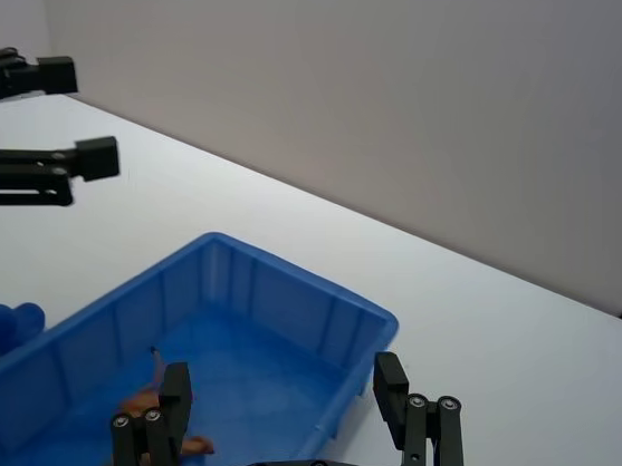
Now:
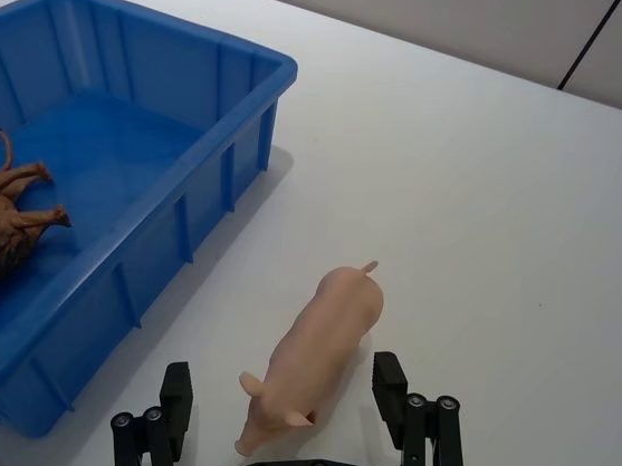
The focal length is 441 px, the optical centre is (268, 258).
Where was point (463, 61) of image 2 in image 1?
[528, 284]
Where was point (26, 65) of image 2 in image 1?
[177, 291]
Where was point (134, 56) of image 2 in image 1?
[259, 287]
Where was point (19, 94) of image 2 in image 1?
[167, 312]
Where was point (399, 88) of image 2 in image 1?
[472, 310]
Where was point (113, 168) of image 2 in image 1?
[233, 383]
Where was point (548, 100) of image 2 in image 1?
[613, 332]
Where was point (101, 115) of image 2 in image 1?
[223, 326]
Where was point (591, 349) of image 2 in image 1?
out of view
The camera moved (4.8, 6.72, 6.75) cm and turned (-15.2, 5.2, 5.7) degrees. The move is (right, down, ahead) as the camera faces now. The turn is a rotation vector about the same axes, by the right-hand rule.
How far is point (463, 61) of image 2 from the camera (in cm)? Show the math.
Same point in image 1: (528, 284)
Lens distortion: small
With the camera's turn undone = (528, 284) rotated by (15.2, -5.2, -5.7) degrees = (478, 144)
Shift in y = 144 − 61 = 83 px
Pixels from centre = 144 − 258 = -114 px
Depth = (focal length × move down − pixels from centre × move ahead) / shift = (441 × 6.72 − (-114) × 6.75) / 83 = (2963.52 − (-769.5)) / 83 = 3733.02 / 83 = 45.0 cm
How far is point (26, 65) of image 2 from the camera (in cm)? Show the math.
Same point in image 1: (177, 291)
Lens distortion: small
With the camera's turn undone = (177, 291) rotated by (15.2, -5.2, -5.7) degrees = (131, 184)
Shift in y = 184 − 65 = 119 px
Pixels from centre = 184 − 258 = -74 px
Depth = (focal length × move down − pixels from centre × move ahead) / shift = (441 × 6.72 − (-74) × 6.75) / 119 = (2963.52 − (-499.5)) / 119 = 3463.02 / 119 = 29.1 cm
